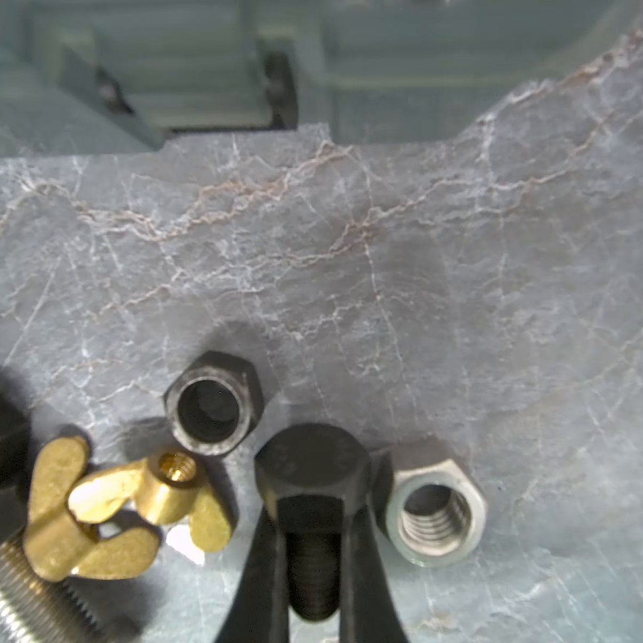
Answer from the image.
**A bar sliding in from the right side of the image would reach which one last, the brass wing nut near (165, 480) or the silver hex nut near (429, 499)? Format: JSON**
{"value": "the brass wing nut"}

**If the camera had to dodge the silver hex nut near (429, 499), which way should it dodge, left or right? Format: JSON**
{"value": "left"}

